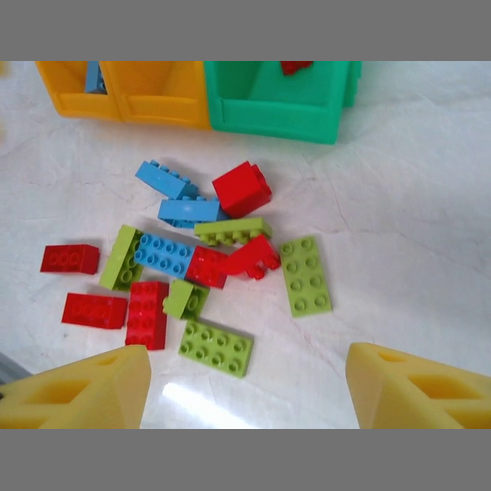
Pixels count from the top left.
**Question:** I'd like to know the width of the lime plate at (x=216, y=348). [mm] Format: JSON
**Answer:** {"value_mm": 31}

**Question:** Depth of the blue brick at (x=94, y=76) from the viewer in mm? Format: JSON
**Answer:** {"value_mm": 378}

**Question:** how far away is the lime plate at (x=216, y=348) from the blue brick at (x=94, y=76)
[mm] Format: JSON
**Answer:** {"value_mm": 365}

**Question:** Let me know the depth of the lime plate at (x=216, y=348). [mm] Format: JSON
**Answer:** {"value_mm": 258}

